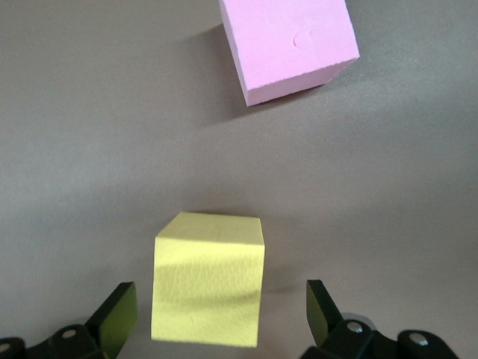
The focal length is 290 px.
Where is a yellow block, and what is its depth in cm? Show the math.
Position in the image: (208, 254)
Edge pixels: (154, 274), (260, 283)
Size in pixels = √((260 − 154)² + (283 − 274)²) = 106 px
Physical size ≈ 5.8 cm
Depth = focal length × physical size / size in pixels = 290 × 5.8 / 106 = 15.9 cm
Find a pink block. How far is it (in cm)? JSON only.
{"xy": [291, 45], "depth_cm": 14.5}
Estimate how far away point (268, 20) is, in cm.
14.4
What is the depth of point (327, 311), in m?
0.12
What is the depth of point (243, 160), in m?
0.21
